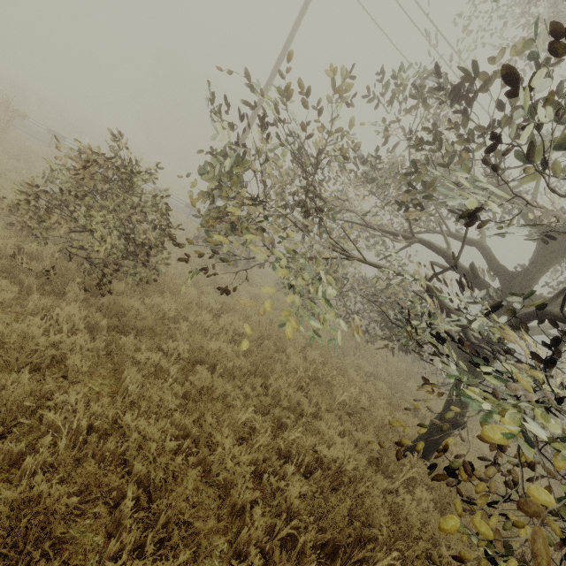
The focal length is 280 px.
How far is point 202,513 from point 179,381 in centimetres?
227

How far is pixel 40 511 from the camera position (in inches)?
82.2

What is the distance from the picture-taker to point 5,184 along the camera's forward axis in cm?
760

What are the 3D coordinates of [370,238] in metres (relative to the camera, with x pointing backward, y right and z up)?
(-9.61, 2.99, 1.52)

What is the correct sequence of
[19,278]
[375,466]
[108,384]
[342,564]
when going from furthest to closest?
[375,466] > [19,278] > [108,384] > [342,564]

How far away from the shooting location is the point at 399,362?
42.6 feet

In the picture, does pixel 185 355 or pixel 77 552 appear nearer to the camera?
pixel 77 552

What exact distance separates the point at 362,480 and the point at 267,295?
7795mm

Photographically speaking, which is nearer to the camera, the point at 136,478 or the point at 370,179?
the point at 136,478

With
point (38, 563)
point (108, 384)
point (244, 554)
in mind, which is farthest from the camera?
point (108, 384)

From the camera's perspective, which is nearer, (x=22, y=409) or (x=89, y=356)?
(x=22, y=409)

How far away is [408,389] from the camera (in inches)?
392

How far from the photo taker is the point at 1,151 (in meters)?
9.59

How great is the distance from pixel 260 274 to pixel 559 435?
1324 centimetres

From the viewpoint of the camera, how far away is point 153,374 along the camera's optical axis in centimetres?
477

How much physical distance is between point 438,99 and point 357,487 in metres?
5.85

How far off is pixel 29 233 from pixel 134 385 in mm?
4245

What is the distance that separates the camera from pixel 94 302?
4895 mm

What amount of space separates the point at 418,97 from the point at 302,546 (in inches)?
249

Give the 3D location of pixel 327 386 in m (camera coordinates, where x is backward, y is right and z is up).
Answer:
(-7.11, 1.12, -2.61)

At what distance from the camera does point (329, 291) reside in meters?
3.79

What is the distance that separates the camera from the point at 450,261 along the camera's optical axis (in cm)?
582
